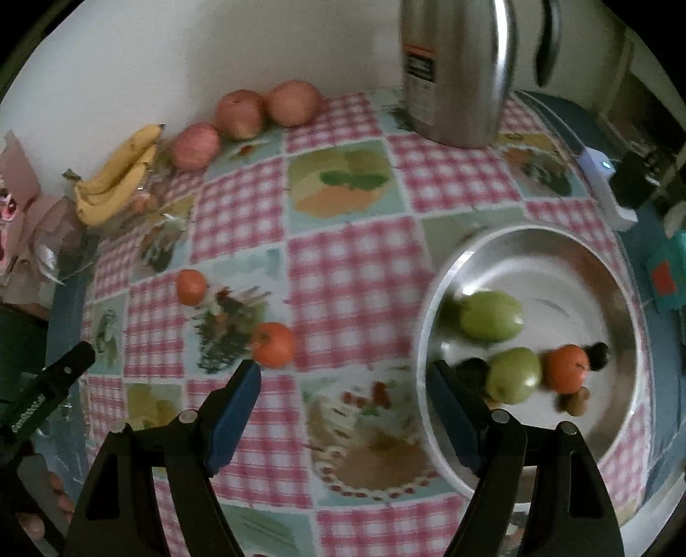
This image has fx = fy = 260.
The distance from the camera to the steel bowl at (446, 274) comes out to 17 centimeters.
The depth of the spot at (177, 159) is 28 centimeters.
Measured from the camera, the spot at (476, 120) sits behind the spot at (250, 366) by 11 centimeters.
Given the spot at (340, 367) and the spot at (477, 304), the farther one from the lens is the spot at (340, 367).
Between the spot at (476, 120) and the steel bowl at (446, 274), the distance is 19 centimeters.
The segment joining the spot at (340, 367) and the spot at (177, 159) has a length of 35 centimeters.
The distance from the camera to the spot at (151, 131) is 25 centimeters.
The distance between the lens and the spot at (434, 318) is 17 centimeters.
